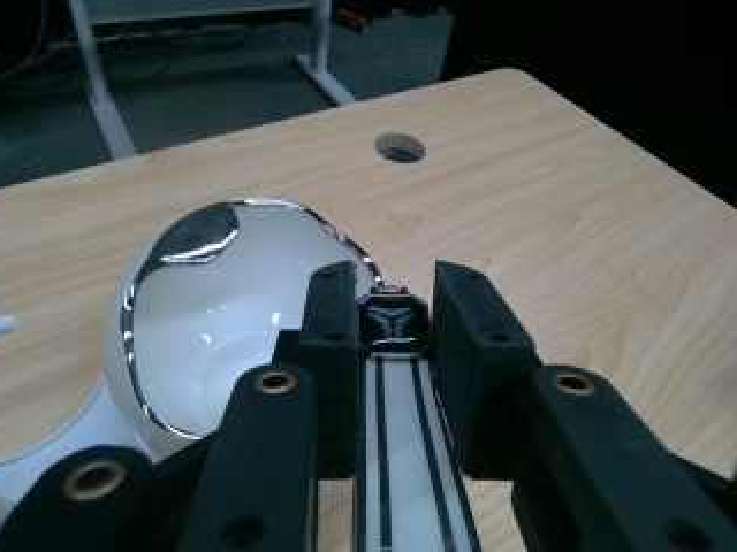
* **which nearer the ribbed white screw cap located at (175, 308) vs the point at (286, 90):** not in this picture
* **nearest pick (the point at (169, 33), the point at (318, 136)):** the point at (318, 136)
